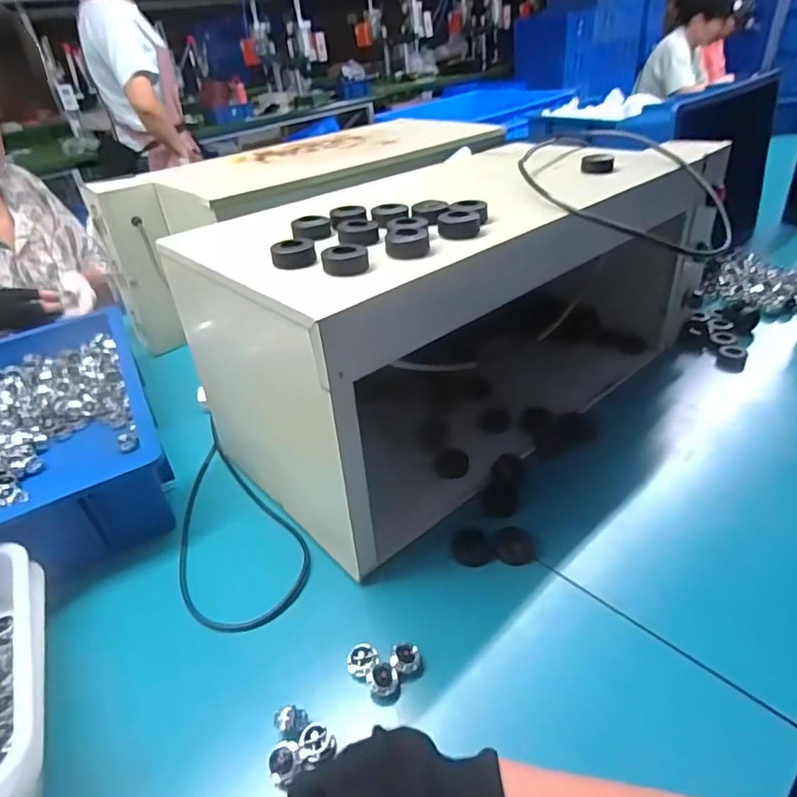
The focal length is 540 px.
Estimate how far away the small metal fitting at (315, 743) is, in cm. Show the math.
Edges: (313, 722), (313, 765)
Actual span: about 3.2 cm
Span in the image = 765 - 722 = 43 px
Distance from the camera = focal length * actual span / span in the image = 540 * 3.2 / 43 = 40.2 cm
